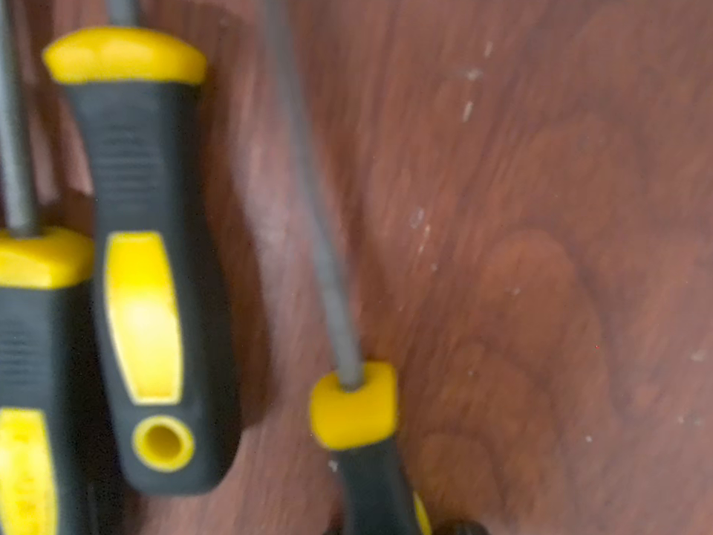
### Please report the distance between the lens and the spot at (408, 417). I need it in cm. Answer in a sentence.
From where the picture was taken, the spot at (408, 417) is about 8.6 cm away.

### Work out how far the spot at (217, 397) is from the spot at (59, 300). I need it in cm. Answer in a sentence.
The straight-line distance between the spot at (217, 397) and the spot at (59, 300) is 2.5 cm.

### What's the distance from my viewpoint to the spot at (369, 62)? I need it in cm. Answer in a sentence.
The picture puts the spot at (369, 62) at a depth of 7.1 cm.

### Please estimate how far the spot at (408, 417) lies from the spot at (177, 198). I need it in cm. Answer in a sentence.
In the real scene, the spot at (408, 417) and the spot at (177, 198) are separated by 4.9 cm, point to point.

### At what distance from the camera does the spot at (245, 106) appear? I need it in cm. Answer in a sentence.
The spot at (245, 106) is at a depth of 7.4 cm.

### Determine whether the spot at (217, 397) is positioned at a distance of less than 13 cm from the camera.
Yes

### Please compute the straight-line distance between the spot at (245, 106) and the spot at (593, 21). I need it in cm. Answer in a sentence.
As the crow flies, the spot at (245, 106) to the spot at (593, 21) is 5.0 cm.

